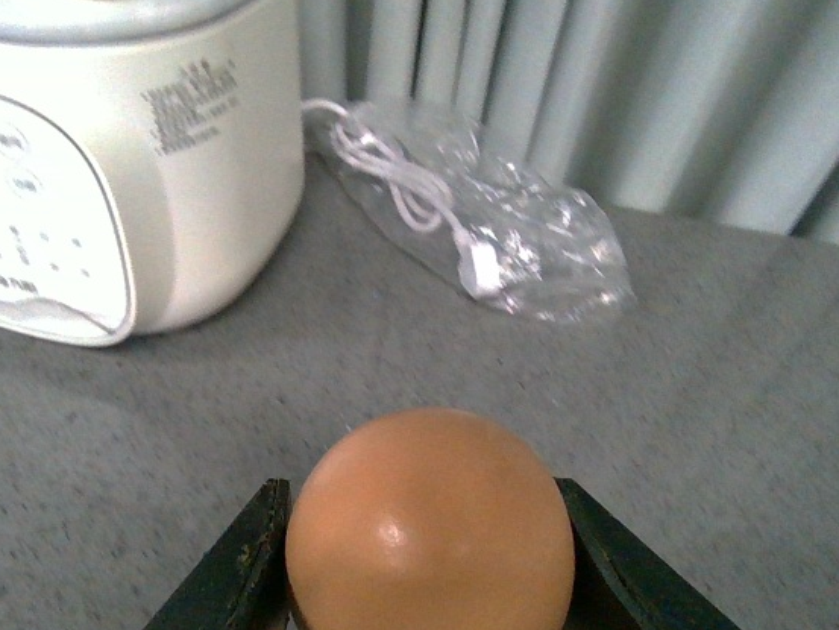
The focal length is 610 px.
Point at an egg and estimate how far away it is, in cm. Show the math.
Location: (431, 550)
Edges: (290, 582), (573, 543)
Apparent size = sqrt((573 - 290)**2 + (582 - 543)**2) = 286 px
Physical size ~ 3.9 cm
Depth = focal length * physical size / apparent size = 610 * 3.9 / 286 = 8.3 cm
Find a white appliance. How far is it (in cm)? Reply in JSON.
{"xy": [87, 166], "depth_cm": 23.8}
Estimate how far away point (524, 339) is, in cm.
38.0
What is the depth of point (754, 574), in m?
0.275
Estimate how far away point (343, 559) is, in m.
0.080
